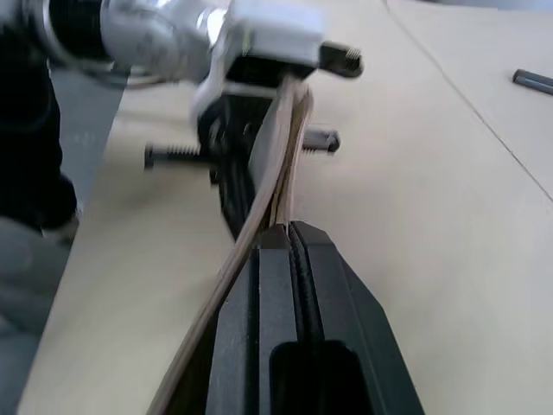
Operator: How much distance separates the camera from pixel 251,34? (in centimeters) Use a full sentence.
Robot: Pixel 251,34 sits 15.5 centimeters from the camera.
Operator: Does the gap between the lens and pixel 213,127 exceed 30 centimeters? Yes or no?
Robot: no
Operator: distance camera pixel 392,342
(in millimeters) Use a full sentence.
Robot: The camera sees pixel 392,342 at a depth of 61 millimeters.
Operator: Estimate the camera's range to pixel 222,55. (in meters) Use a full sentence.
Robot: Seen from the camera, pixel 222,55 lies at a depth of 0.179 meters.
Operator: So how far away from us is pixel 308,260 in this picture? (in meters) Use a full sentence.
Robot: The camera sees pixel 308,260 at a depth of 0.072 meters.
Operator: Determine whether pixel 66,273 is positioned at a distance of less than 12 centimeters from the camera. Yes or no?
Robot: no
